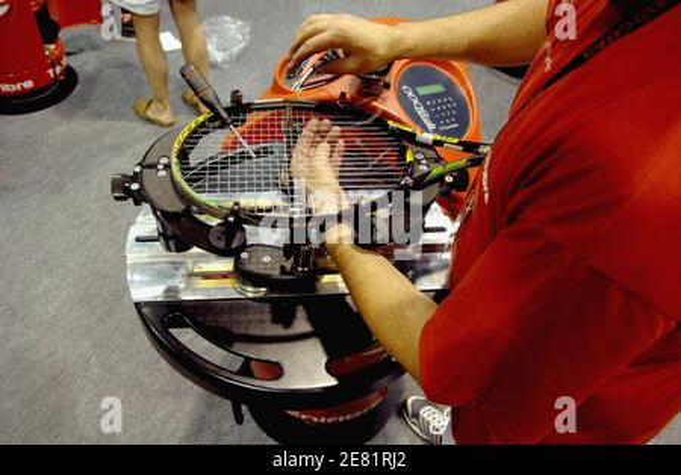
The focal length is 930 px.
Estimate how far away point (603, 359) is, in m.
0.981
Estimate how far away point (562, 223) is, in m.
0.940
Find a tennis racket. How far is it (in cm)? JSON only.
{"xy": [271, 144], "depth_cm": 135.4}
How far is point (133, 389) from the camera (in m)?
1.814
